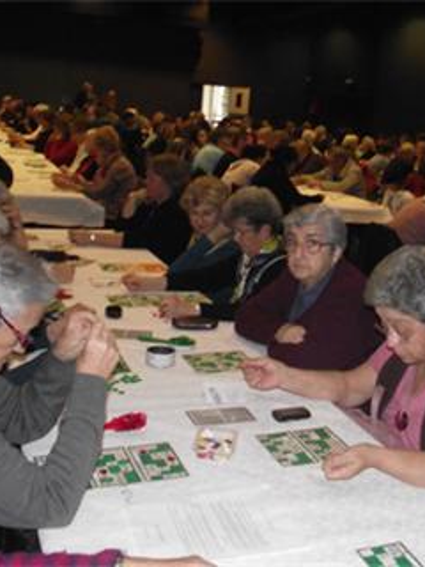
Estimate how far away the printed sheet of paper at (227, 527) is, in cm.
162.7
